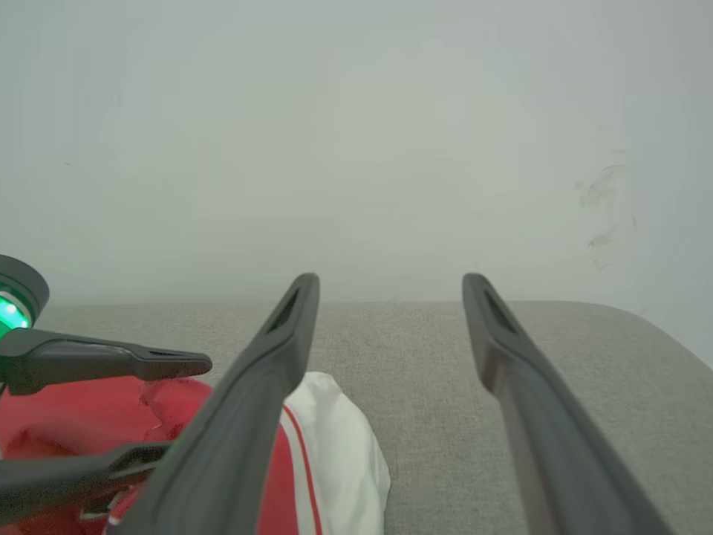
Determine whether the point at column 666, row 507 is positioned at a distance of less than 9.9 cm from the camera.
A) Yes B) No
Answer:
B
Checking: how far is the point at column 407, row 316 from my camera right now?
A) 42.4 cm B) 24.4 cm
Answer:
A
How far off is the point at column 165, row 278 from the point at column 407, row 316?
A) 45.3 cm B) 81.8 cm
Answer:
A
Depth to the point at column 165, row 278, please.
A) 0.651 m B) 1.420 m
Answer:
A
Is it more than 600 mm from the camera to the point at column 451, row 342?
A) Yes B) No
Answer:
B
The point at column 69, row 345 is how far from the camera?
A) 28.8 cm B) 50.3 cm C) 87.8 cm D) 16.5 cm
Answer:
D
